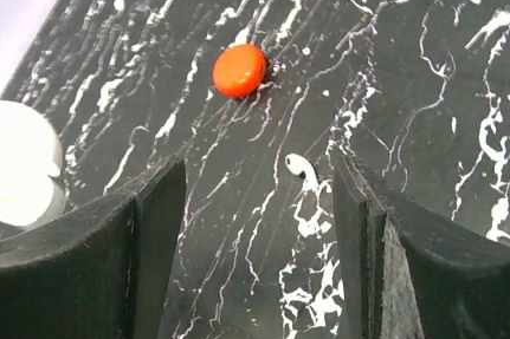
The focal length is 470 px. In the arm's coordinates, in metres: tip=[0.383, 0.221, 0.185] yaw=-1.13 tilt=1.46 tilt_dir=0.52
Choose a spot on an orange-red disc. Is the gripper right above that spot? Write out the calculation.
Orange-red disc: at (241, 65)
Where the gripper would land: (421, 268)
Gap right in the picture ≈ -0.116 m
Gap up in the picture ≈ 0.179 m
Picture right, in the arm's axes = (cos(yaw), sin(yaw)) = (cos(-1.13), sin(-1.13)) = (0.427, -0.904)
Picture up, in the arm's axes = (-sin(yaw), cos(yaw)) = (0.904, 0.427)
Move = gap right × picture right + gap up × picture up = -0.116 × (0.427, -0.904) + 0.179 × (0.904, 0.427) = (0.112, 0.181) m
Goal = tip + move = (0.383, 0.221) + (0.112, 0.181) = (0.495, 0.402) m
Distance to move = √(0.112² + 0.181²) = 0.213 m
Lined up (within 0.02 m)? 0.213 ≥ 0.02, so no
